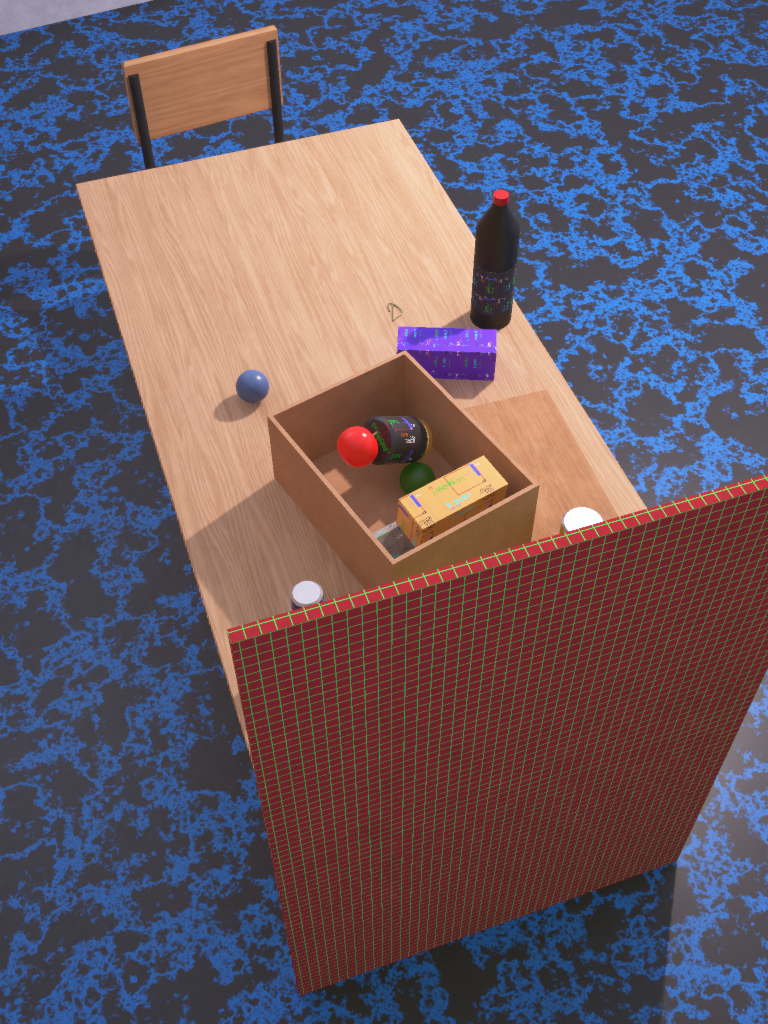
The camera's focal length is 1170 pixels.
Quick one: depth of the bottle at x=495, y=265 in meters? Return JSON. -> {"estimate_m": 2.35}
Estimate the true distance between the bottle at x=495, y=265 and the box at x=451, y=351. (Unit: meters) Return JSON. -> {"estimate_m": 0.20}
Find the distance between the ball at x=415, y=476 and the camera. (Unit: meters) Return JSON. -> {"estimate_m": 2.13}
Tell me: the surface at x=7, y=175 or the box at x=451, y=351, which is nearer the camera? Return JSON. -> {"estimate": "box at x=451, y=351"}
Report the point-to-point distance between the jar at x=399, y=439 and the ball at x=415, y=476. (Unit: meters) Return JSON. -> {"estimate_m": 0.09}
